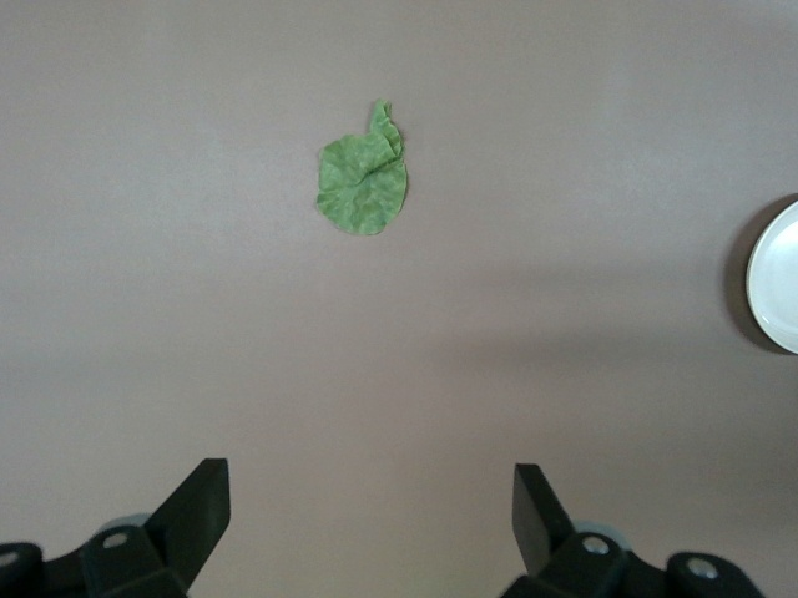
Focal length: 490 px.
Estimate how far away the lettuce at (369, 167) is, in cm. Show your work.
True size ~ 10.0 cm
Edge pixels: (319, 167), (405, 167)
Size in pixels = 405 - 319 = 86 px
Distance = focal length * true size / size in pixels = 490 * 10.0 / 86 = 57.0 cm
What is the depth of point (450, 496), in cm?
62.4
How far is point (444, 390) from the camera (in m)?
0.603
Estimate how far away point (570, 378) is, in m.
0.600
